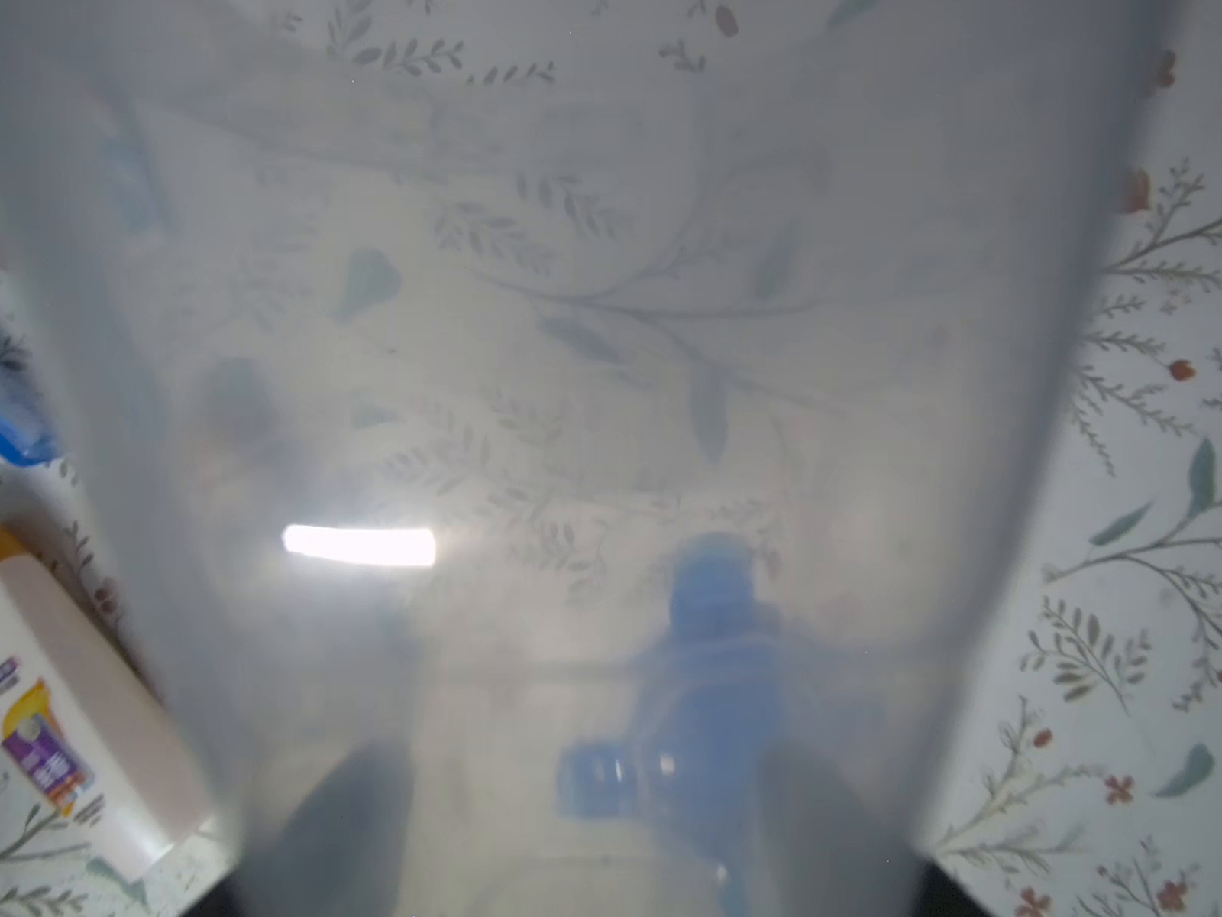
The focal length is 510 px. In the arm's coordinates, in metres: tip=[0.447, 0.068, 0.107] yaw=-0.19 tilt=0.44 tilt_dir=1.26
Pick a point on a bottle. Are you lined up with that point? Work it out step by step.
Bottle: at (4, 641)
Going straight down, the gripper lands at: (584, 587)
Gap right in the picture ≈ -0.189 m
Gap up in the picture ≈ -0.010 m
Picture right, in the arm's axes = (cos(yaw), sin(yaw)) = (cos(-0.19), sin(-0.19)) = (0.982, -0.189)
Picture up, in the arm's axes = (-sin(yaw), cos(yaw)) = (0.189, 0.982)
Move = gap right * picture right + gap up * picture up = -0.189 * (0.982, -0.189) + (-0.010) * (0.189, 0.982) = (-0.187, 0.026) m
Goal = tip + move = (0.447, 0.068) + (-0.187, 0.026) = (0.260, 0.094) m
Length of the move = sqrt((-0.187)^2 + 0.026^2) = 0.189 m
Lined up (within 0.02 m)? 0.189 >= 0.02, so no
